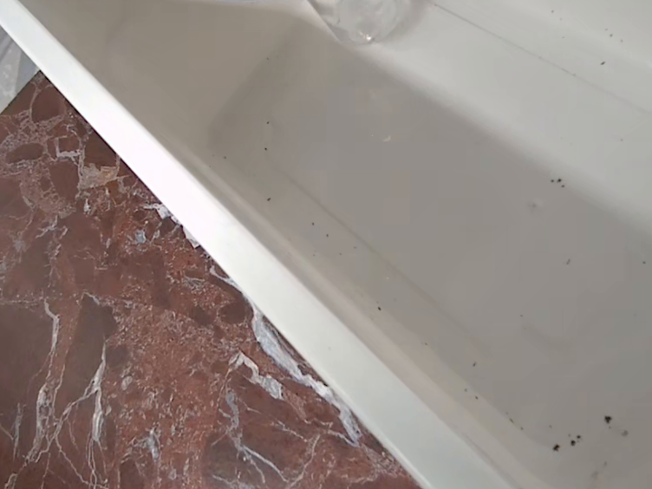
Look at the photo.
Prompt: In three-dimensional space, how far apart are the surface at [84, 384] and the surface at [616, 189]?
(a) 44.5 cm (b) 31.7 cm
Response: (b) 31.7 cm

Prompt: depth from camera for the surface at [84, 384]
(a) 19.9 cm (b) 36.3 cm
Response: (b) 36.3 cm

Prompt: What's the camera's distance to the surface at [617, 284]?
(a) 15.1 cm (b) 30.4 cm (c) 61.2 cm
Response: (b) 30.4 cm

